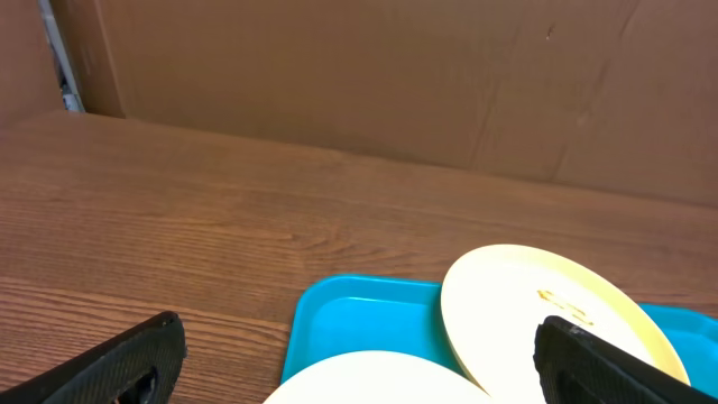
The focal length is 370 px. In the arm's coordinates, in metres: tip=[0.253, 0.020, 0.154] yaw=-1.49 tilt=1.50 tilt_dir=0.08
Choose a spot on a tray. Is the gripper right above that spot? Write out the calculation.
Tray: at (362, 313)
Going straight down, the gripper lands: below the image
Offset right in the image ≈ 0.025 m
Offset up in the image ≈ 0.159 m
Image right, in the arm's axes = (cos(yaw), sin(yaw)) = (cos(-1.49), sin(-1.49)) = (0.081, -0.997)
Image up, in the arm's axes = (-sin(yaw), cos(yaw)) = (0.997, 0.081)
Move = offset right × image right + offset up × image up = 0.025 × (0.081, -0.997) + 0.159 × (0.997, 0.081) = (0.161, -0.012) m
Goal = tip + move = (0.253, 0.020) + (0.161, -0.012) = (0.414, 0.008) m
Distance to move = √(0.161² + (-0.012)²) = 0.161 m
Lined up (within 0.02 m)? 0.161 ≥ 0.02, so no
